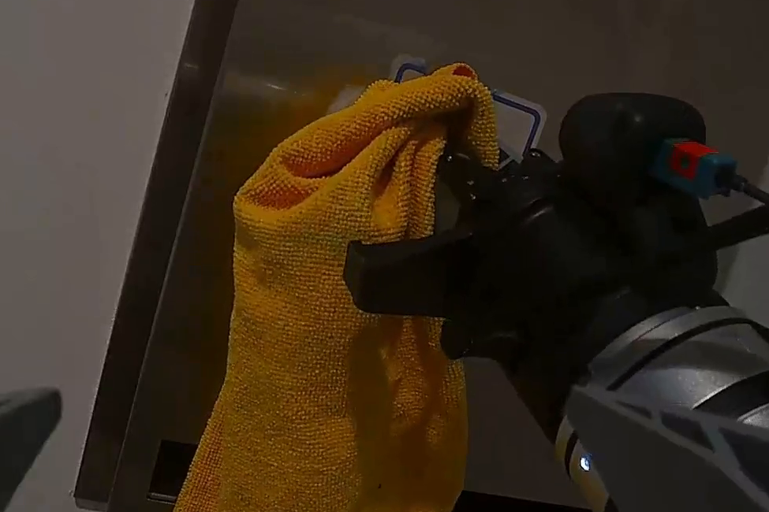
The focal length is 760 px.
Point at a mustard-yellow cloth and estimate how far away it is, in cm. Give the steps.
Location: (325, 480)
Edge pixels: (228, 346), (465, 401)
Span in the image = sqrt((465 - 228)**2 + (401 - 346)**2) = 243 px
True span ~ 11.0 cm
Depth = focal length * true span / span in the image = 760 * 11.0 / 243 = 34.4 cm
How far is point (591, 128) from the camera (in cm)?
23.4
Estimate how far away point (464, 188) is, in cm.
29.8
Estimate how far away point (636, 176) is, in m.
0.223
